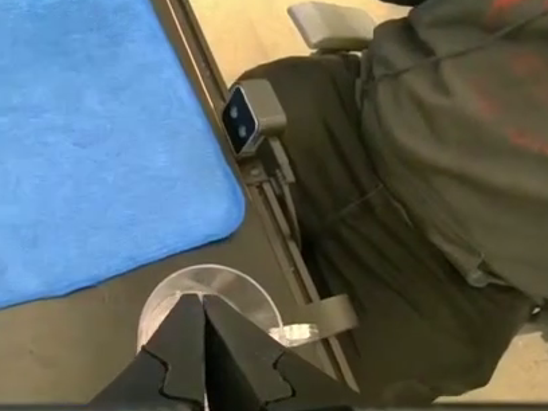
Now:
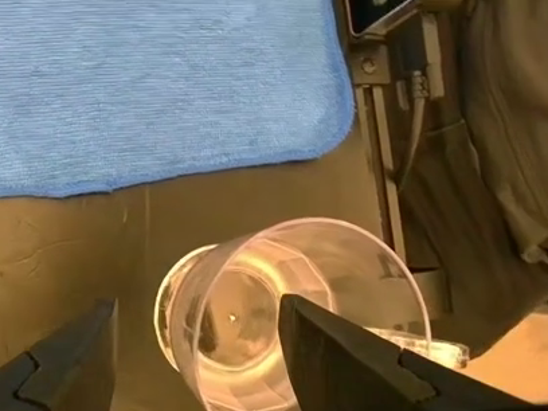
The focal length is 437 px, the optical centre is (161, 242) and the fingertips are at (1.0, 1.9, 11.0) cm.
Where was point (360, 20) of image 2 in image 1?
[238, 146]
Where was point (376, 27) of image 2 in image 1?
[246, 148]
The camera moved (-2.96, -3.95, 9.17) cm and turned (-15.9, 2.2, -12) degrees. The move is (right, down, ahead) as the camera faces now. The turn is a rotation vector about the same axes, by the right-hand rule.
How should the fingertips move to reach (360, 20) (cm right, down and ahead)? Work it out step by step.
In image 1: (238, 146)
Lens distortion: small
Without the rotation = (238, 146) rotated by (15.9, -2.2, 12) degrees = (261, 28)
Disparity in x = 261 - 360 = -99 px
Pixels from centre = 261 - 161 = 100 px
Depth = (focal length * move right - pixels from centre * move ahead) / disparity = (437 * (-2.96) - 100 * 9.17) / (-99) = (-1293.52 - 917) / (-99) = -2210.52 / (-99) = 22.3 cm
Right of the camera ≈ 10.3 cm
Down from the camera ≈ -11.5 cm
From the fingertips = (right, down, depth) - fingertips = (10.3, -11.5, 22.3) - (1.0, 1.9, 11.0) = (9.3, -13.4, 11.3) cm
Between the fingers? no
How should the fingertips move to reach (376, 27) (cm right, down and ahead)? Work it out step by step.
In image 1: (246, 148)
Lens distortion: small
Without the rotation = (246, 148) rotated by (15.9, -2.2, 12) degrees = (269, 33)
Disparity in x = 269 - 376 = -107 px
Pixels from centre = 269 - 161 = 108 px
Depth = (focal length * move right - pixels from centre * move ahead) / disparity = (437 * (-2.96) - 108 * 9.17) / (-107) = (-1293.52 - 990.36) / (-107) = -2283.88 / (-107) = 21.3 cm
Right of the camera ≈ 10.6 cm
Down from the camera ≈ -10.6 cm
From the fingertips = (right, down, depth) - fingertips = (10.6, -10.6, 21.3) - (1.0, 1.9, 11.0) = (9.6, -12.5, 10.3) cm
Between the fingers? no
